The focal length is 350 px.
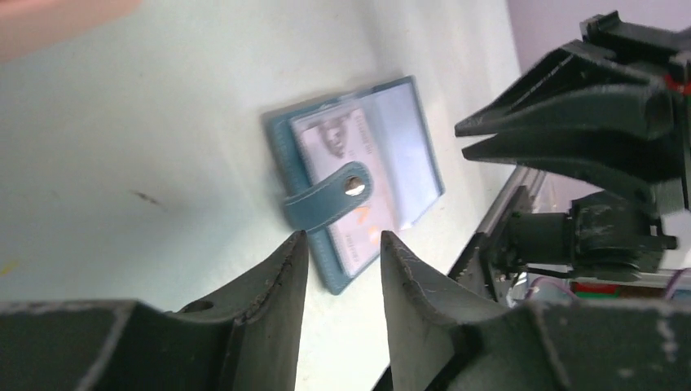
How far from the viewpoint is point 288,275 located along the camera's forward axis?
9.6cm

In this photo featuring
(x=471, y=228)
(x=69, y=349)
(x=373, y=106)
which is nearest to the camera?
(x=69, y=349)

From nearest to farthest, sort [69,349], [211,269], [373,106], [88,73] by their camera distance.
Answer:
[69,349] → [88,73] → [211,269] → [373,106]

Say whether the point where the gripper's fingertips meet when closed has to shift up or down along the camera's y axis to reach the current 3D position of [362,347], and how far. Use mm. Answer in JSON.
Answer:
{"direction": "down", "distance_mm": 78}

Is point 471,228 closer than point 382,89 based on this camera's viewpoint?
No

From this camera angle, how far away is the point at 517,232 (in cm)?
42.3

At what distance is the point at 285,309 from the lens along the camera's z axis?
0.301ft

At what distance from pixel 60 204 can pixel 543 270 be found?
47.7cm

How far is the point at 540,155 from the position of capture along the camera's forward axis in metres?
0.213

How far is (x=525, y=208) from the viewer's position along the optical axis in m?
0.489

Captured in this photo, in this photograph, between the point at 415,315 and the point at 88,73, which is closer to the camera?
the point at 415,315

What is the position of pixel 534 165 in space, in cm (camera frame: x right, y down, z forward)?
(11.7, -1.9, 21.7)

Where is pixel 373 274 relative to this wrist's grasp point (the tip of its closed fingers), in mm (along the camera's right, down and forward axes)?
(19, 35, 87)

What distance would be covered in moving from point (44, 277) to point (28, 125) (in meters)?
0.048

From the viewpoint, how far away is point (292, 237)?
0.442ft

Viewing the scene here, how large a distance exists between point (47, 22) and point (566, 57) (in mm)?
242

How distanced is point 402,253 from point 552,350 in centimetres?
8.3

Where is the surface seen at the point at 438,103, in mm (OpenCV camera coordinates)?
(87, -89, 333)

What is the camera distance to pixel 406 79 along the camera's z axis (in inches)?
10.92

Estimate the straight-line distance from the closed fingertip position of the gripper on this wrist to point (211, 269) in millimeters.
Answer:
59

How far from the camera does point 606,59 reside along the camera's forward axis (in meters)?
0.171

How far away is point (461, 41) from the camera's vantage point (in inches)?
15.38

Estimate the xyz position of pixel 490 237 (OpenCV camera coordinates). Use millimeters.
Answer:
(164, 47, 400)

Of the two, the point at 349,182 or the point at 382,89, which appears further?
the point at 382,89

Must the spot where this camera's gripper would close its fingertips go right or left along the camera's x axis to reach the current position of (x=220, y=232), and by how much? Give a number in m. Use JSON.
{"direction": "left", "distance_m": 0.055}

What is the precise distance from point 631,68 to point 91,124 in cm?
22.2

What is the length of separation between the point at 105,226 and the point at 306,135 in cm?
10.0
